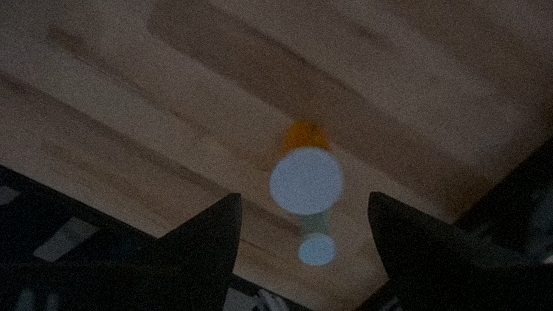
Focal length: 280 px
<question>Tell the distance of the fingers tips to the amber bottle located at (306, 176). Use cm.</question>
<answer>6.3 centimetres.</answer>
